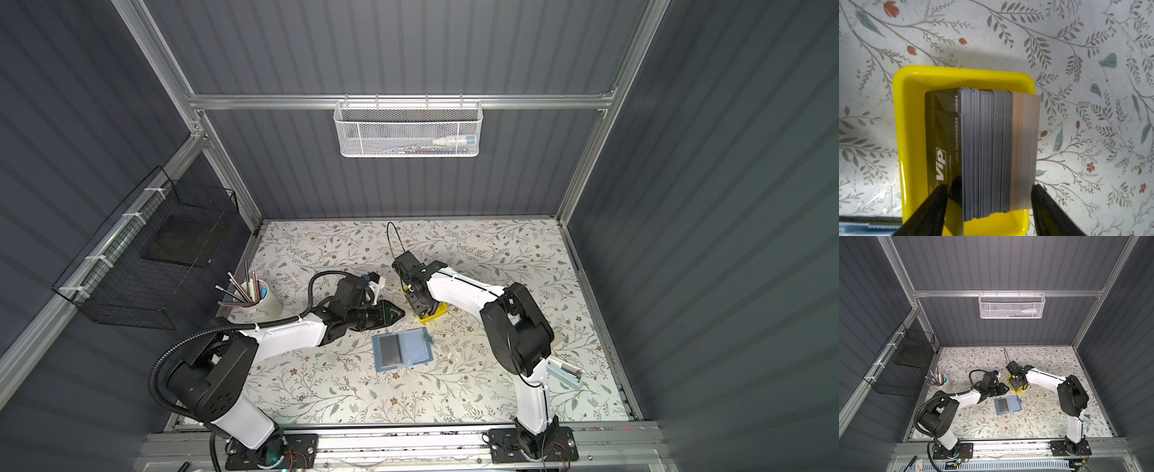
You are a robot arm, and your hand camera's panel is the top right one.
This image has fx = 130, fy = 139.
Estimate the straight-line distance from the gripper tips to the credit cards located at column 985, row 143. The fingertips are 3.5 centimetres from the credit cards located at column 985, row 143.
